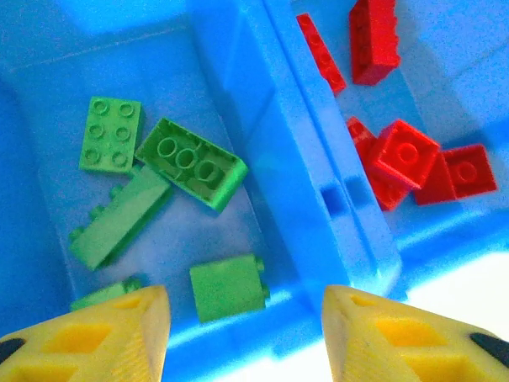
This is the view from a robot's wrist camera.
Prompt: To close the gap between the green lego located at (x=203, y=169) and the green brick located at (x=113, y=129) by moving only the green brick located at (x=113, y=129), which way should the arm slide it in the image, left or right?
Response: Right

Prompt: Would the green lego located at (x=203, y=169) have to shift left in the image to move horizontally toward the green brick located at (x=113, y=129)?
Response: Yes

